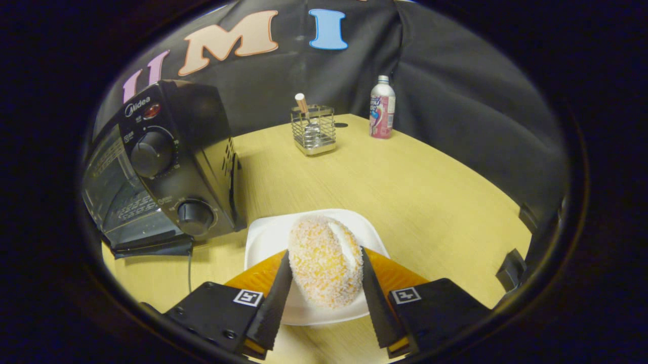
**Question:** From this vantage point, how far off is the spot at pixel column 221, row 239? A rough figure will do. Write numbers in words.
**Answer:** Sixteen centimetres.

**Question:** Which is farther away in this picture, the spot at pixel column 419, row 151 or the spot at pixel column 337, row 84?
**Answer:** The spot at pixel column 337, row 84.

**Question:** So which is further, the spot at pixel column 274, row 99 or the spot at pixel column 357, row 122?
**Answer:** The spot at pixel column 357, row 122.

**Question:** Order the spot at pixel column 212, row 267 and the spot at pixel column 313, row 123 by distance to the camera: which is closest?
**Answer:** The spot at pixel column 212, row 267.

